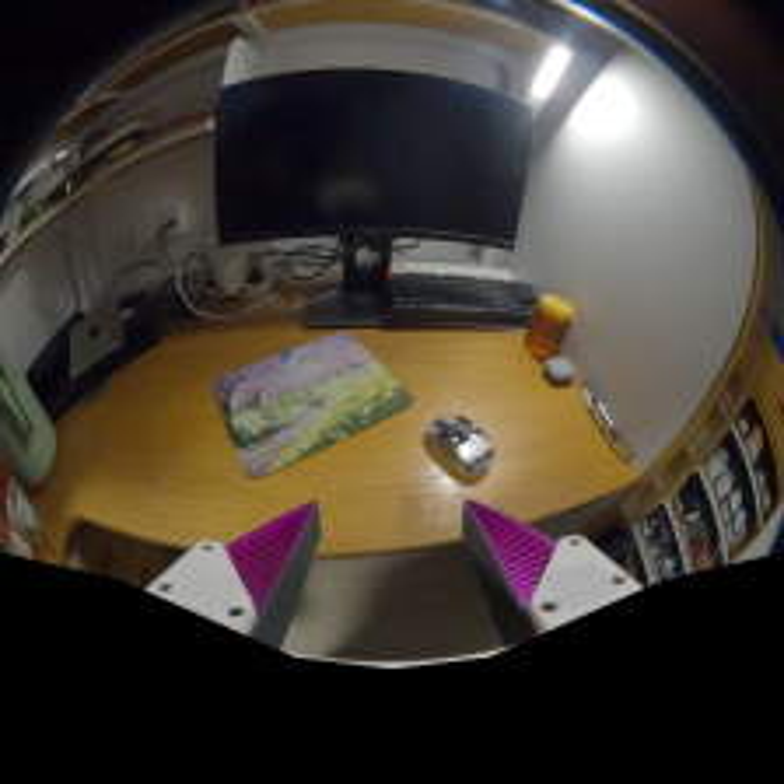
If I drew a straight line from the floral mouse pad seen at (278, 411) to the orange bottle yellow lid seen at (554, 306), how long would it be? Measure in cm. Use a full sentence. The floral mouse pad seen at (278, 411) and the orange bottle yellow lid seen at (554, 306) sit about 51.9 centimeters from each other.
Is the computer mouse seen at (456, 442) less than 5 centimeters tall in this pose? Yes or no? Yes
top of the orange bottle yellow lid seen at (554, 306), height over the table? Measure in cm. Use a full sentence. Measured up from the table, the highest point of the orange bottle yellow lid seen at (554, 306) is at 11.7 centimeters.
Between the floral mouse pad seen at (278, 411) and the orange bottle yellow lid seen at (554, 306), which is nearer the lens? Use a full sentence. Of the orange bottle yellow lid seen at (554, 306) and the floral mouse pad seen at (278, 411), the camera is closer to the floral mouse pad.
